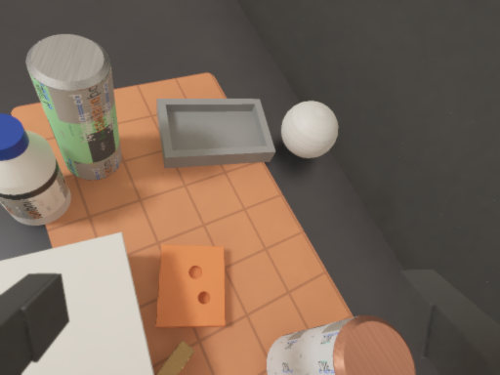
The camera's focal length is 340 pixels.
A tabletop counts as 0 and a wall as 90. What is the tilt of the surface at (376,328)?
0 degrees
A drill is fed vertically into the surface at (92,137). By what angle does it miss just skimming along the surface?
0 degrees
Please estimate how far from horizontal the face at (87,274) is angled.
0 degrees
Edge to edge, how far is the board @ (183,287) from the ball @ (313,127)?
6 in
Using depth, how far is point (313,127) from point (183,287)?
8 in
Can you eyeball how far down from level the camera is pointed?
58 degrees
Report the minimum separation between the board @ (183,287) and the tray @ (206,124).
3 in
